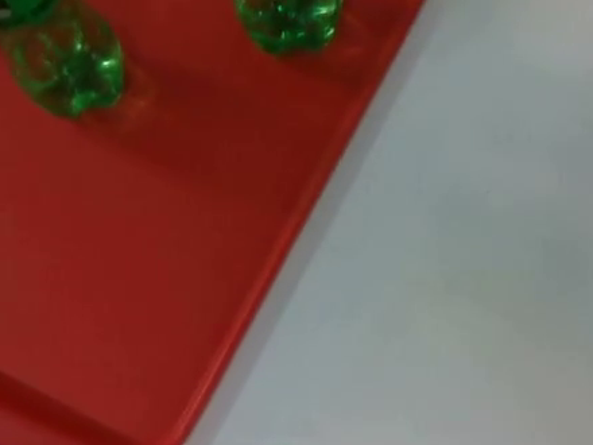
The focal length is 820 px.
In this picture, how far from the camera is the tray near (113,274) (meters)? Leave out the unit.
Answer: 0.454
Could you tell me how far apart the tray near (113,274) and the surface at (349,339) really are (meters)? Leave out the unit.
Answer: 0.134
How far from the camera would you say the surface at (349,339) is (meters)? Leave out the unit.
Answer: 0.429
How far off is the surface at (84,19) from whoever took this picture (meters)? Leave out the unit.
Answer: 0.438
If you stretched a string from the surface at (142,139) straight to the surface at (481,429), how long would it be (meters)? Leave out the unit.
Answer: 0.248
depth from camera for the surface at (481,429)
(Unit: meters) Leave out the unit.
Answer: 0.404
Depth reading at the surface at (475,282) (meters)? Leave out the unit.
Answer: 0.431
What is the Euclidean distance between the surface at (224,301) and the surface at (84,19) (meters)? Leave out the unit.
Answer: 0.161
